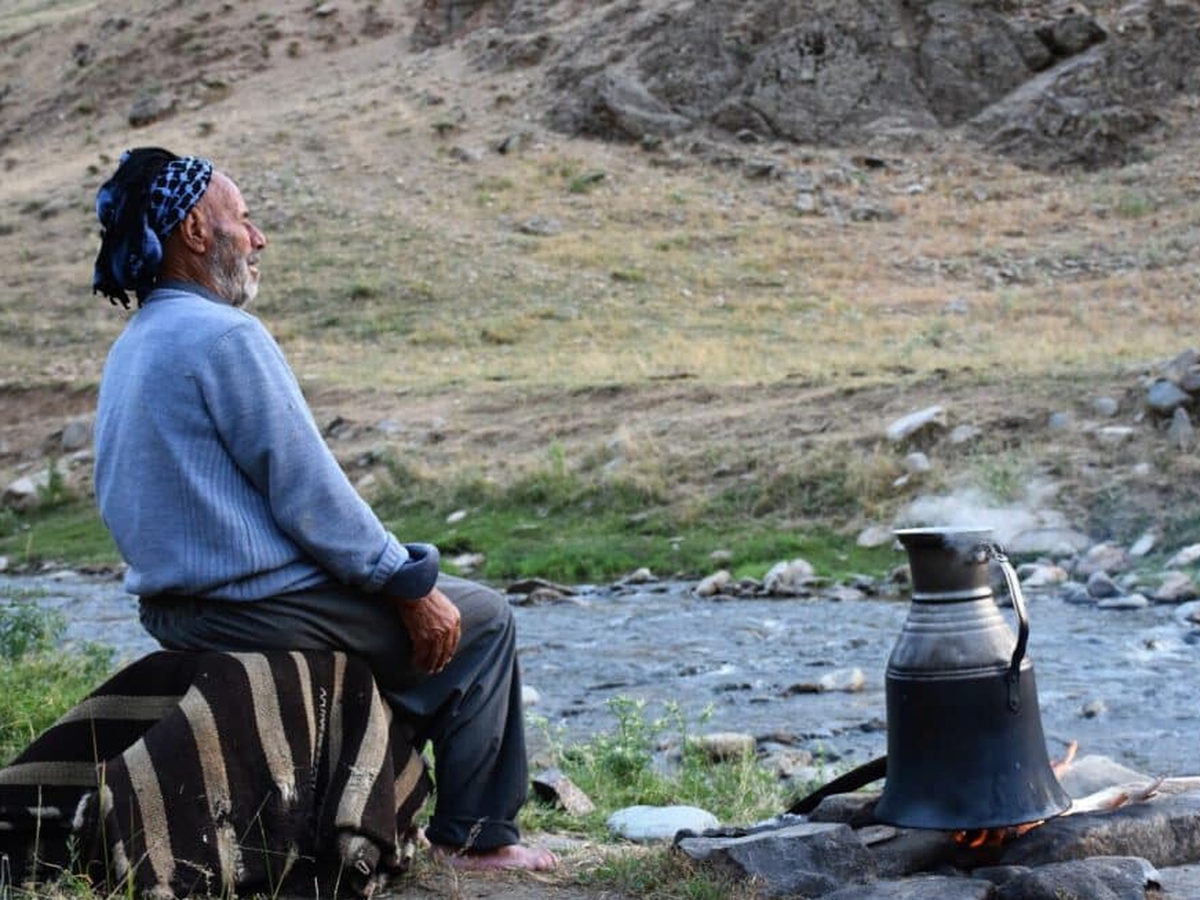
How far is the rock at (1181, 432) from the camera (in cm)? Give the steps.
Edge pixels: (1181, 406), (1181, 452)
Real size ≈ 30.9 cm
Apparent size = 452 - 406 = 46 px
Focal length ≈ 1680 px
Depth = focal length · real size / apparent size = 1680 · 30.9 / 46 = 1128.5 cm
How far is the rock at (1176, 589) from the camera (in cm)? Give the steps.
Edge pixels: (1152, 593), (1196, 593)
Real size ≈ 26.1 cm
Apparent size = 1196 - 1152 = 44 px
Depth = focal length · real size / apparent size = 1680 · 26.1 / 44 = 996.5 cm
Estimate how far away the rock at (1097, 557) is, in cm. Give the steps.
Edge pixels: (1075, 564), (1127, 559)
Real size ≈ 32.6 cm
Apparent size = √((1127 - 1075)² + (564 - 559)²) = 52 px
Depth = focal length · real size / apparent size = 1680 · 32.6 / 52 = 1053.2 cm
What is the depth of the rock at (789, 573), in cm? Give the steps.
Edge pixels: (762, 580), (815, 573)
Real size ≈ 35.9 cm
Apparent size = √((815 - 762)² + (580 - 573)²) = 53 px
Depth = focal length · real size / apparent size = 1680 · 35.9 / 53 = 1138.0 cm
